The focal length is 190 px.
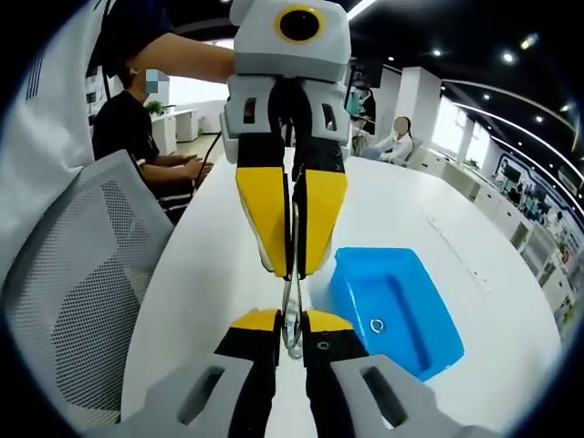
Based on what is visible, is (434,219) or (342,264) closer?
(342,264)

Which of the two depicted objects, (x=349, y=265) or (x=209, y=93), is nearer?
(x=349, y=265)

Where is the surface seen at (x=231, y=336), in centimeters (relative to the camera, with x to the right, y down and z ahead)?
(-2.7, 4.9, 7.1)

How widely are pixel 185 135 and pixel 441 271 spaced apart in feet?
14.60

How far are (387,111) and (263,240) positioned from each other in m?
4.92

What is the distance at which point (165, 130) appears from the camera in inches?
96.08

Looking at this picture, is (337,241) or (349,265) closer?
(349,265)

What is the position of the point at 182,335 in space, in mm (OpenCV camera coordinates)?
(-116, 117, 152)

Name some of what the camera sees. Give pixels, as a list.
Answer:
- mesh chair [83,274]
- thin metal tweezers [294,277]

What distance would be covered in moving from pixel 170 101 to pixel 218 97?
129.3 cm

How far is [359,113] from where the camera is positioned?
1891 millimetres

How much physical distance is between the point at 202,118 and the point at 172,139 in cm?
131.5

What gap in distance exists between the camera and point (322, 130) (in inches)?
3.89

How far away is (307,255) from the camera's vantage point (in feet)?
0.27

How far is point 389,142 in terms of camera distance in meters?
2.01

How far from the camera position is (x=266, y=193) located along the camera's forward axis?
0.267ft

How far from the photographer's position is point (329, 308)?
0.21m

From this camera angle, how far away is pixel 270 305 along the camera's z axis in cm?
20.6
